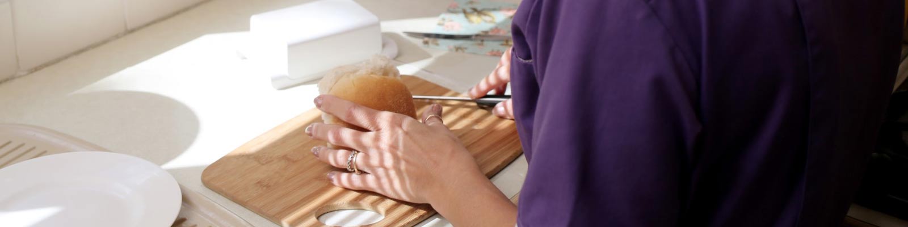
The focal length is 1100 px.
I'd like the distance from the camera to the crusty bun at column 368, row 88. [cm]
Around 108.3 cm.

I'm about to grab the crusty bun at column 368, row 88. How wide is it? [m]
Around 0.090 m across.

